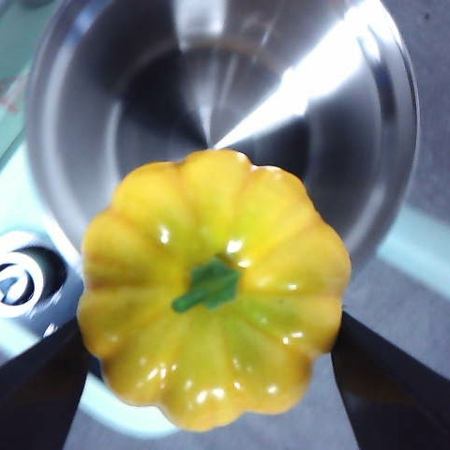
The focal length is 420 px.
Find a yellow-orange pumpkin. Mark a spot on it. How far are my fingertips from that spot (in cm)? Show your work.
Where the fingertips would meet: at (212, 325), depth ≈ 12.3 cm
Yellow-orange pumpkin: at (211, 286), depth ≈ 10.6 cm
Forward = object depth − fingertip depth = 10.6 − 12.3 = -1.7 cm
Right of the fingertips ≈ 0.0 cm
Down from the fingertips ≈ -1.4 cm
Distance = √(forward² + right² + down²) = √((-1.7)² + 0.0² + (-1.4)²) = 2.2 cm
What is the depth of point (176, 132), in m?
0.22
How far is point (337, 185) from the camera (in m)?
0.20
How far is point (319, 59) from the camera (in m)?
0.19
